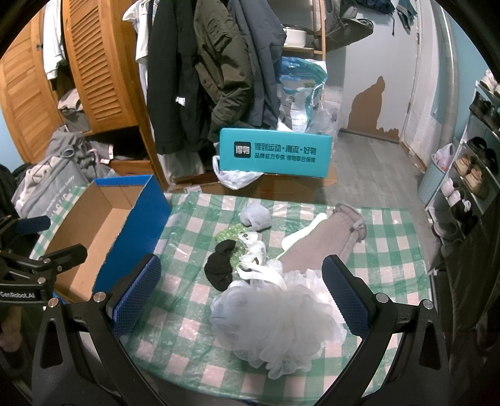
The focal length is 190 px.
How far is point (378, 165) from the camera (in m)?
1.099
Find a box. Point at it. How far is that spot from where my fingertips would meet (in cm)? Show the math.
Where the fingertips would meet: pixel (243, 255), depth ≈ 12.9 cm
Box: pixel (268, 151), depth ≈ 56.0 cm
Ahead = object depth - fingertip depth = 56.0 - 12.9 = 43.1 cm
Right of the fingertips ≈ 7.7 cm
Down from the fingertips ≈ -18.8 cm
Total distance = √(ahead² + right² + down²) = √(43.1² + 7.7² + (-18.8)²) = 47.6 cm
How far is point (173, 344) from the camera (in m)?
0.236
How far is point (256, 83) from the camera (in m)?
0.495
